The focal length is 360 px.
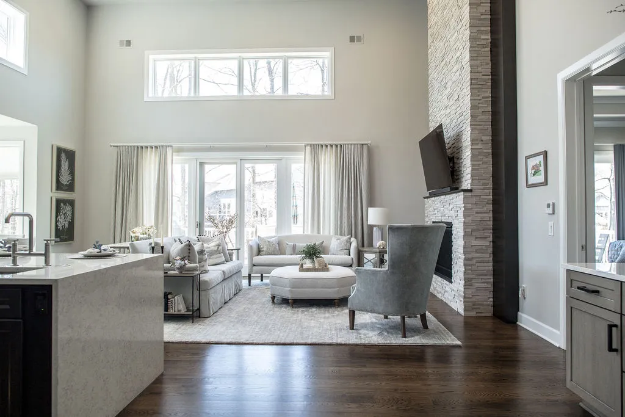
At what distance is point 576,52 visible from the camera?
9.81 ft

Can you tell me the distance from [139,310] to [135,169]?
17.4ft

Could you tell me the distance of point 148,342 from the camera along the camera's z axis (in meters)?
2.45

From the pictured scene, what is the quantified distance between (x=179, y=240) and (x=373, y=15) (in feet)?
18.0

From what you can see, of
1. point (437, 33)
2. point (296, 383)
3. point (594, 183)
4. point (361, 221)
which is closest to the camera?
point (296, 383)

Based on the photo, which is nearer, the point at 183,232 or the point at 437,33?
the point at 437,33

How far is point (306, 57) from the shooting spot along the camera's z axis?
7.00m

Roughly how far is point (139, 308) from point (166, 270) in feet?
6.20

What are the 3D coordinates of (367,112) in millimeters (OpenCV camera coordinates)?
(1050, -1821, 6887)

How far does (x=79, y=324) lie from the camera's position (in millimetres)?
1770

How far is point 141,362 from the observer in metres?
2.37

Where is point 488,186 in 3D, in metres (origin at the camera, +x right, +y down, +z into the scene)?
(2.05, -0.26, 4.22)

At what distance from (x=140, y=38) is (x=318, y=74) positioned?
3.57m

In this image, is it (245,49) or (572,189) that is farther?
(245,49)

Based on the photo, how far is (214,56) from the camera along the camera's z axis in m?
7.08

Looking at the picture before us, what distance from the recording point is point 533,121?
366 cm

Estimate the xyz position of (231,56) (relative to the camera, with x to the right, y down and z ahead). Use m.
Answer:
(-1.59, -2.96, 7.06)

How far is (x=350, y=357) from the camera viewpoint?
2961 millimetres

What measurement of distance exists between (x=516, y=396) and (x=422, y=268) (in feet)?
4.28

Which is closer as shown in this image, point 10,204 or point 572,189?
point 572,189

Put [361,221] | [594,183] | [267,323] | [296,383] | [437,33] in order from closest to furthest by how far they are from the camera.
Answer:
[296,383]
[594,183]
[267,323]
[437,33]
[361,221]

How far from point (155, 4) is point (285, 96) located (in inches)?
122

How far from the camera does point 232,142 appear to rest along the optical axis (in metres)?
6.97
